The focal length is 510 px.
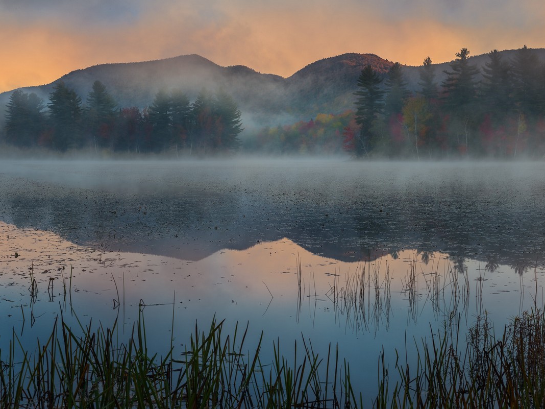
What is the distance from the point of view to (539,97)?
246ft

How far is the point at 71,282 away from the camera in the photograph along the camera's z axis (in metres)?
8.20

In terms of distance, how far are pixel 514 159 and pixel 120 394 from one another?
78.6m

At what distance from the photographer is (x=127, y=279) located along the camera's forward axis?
30.6ft

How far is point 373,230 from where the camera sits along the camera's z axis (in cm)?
1499

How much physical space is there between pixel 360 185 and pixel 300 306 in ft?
81.1

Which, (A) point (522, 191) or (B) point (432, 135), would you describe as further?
(B) point (432, 135)

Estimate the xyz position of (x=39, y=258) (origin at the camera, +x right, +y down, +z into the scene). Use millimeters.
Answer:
(-5010, 1161, 10992)

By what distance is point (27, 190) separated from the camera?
27.6m

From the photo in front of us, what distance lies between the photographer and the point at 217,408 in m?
4.63

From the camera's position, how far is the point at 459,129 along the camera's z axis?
7623cm

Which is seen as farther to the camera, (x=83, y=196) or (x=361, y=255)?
(x=83, y=196)

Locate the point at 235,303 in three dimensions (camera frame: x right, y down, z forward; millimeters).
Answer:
(-581, 1548, 8041)

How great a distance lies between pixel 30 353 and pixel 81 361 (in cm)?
130

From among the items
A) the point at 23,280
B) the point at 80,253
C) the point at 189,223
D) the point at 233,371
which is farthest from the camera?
the point at 189,223

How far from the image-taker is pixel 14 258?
11.0m

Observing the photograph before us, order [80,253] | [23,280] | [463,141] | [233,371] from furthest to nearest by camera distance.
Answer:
[463,141], [80,253], [23,280], [233,371]

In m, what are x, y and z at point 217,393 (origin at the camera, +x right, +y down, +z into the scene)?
(-0.44, 1.53, 4.13)

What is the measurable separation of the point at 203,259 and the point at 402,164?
210ft

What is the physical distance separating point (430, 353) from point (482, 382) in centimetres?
101

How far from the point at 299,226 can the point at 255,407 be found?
11183 mm

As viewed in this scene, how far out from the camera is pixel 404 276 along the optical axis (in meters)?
9.56

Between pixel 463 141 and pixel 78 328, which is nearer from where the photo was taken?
pixel 78 328
